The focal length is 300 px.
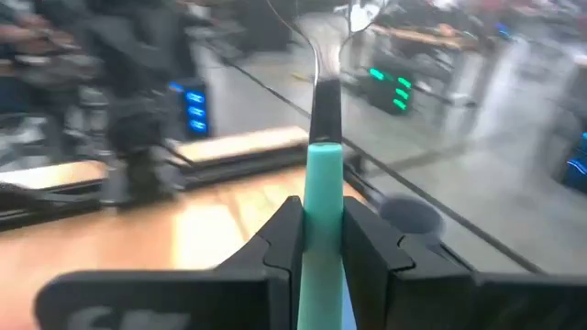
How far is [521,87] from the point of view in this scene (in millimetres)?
3608

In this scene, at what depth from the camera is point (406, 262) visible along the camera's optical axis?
0.063m

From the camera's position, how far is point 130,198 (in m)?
0.482

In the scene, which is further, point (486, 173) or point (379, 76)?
point (379, 76)

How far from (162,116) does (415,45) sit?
3.437 metres

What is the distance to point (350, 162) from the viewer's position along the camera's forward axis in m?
0.610

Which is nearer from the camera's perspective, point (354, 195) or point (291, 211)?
point (291, 211)

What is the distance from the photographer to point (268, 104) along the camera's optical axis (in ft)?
11.008

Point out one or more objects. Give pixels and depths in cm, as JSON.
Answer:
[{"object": "fork", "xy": [321, 137], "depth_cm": 9.9}]

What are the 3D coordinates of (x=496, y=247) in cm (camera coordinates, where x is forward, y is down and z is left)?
(161.3, 44.9, -110.8)

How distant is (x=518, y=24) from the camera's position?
3315 millimetres

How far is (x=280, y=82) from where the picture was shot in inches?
157.29

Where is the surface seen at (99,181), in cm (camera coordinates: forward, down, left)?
(52.3, 2.9, 34.2)

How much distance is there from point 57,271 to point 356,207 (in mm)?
445

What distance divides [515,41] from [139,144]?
14.026 feet

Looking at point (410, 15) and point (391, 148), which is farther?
point (410, 15)

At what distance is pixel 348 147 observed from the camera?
102.23 inches

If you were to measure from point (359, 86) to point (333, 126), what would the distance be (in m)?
3.947
